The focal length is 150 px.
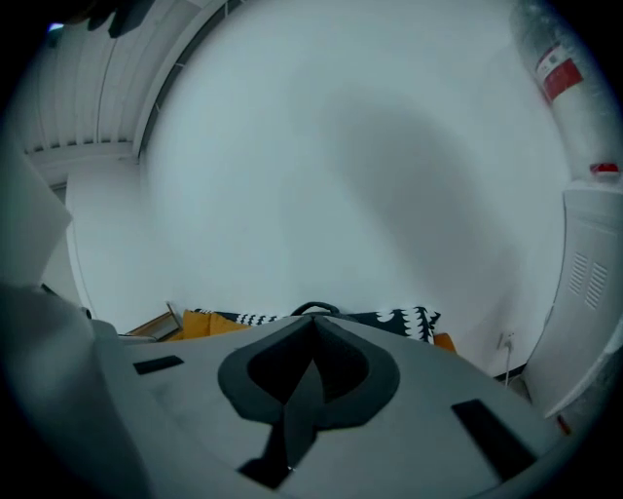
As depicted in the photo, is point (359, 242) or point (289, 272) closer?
point (359, 242)

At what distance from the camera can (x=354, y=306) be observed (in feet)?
1.377

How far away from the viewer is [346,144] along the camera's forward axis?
1.032 feet

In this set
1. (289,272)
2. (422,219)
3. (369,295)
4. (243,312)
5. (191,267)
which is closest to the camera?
(422,219)

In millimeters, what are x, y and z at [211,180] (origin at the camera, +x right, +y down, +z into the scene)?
(-461, -307, 566)

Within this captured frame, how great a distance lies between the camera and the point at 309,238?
1.400ft

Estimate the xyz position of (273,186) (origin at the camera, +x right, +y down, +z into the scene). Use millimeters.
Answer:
(-121, -190, 433)

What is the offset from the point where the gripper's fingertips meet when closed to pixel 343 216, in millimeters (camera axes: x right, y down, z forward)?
(88, -132, 262)

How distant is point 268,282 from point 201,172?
2.135ft

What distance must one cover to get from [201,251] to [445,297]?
1.108m

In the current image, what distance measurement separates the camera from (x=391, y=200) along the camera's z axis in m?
0.309

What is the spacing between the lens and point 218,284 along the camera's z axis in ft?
2.396

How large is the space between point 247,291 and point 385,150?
2.355ft

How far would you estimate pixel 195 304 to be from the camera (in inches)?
40.37

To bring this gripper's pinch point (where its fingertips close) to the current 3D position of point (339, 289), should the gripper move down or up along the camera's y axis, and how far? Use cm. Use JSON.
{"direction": "down", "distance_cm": 7.5}

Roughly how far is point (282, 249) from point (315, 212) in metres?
0.167

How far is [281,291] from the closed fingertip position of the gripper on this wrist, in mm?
450

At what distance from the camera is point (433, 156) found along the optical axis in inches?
9.43

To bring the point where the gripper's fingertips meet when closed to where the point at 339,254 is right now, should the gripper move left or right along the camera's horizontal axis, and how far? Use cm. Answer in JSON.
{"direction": "right", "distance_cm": 8.3}

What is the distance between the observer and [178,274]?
1.052 m

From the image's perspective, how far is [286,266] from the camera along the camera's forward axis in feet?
1.604

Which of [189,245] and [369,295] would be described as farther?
[189,245]

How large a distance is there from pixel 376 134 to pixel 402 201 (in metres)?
0.169

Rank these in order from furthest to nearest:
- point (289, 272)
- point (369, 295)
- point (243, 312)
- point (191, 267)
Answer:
point (191, 267)
point (243, 312)
point (289, 272)
point (369, 295)

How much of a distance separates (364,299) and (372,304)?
0.091 feet

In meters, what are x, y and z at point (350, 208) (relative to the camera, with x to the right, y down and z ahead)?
(0.098, -0.099, 0.355)

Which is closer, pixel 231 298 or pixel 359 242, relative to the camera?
pixel 359 242
